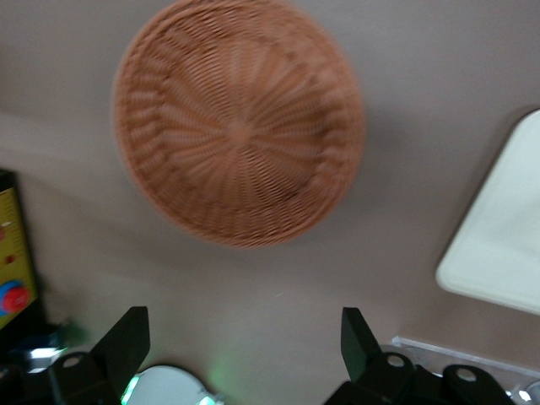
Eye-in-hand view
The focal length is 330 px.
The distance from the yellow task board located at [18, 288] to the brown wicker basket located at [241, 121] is 47.6cm.
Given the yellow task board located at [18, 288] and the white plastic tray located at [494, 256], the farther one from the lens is the yellow task board.
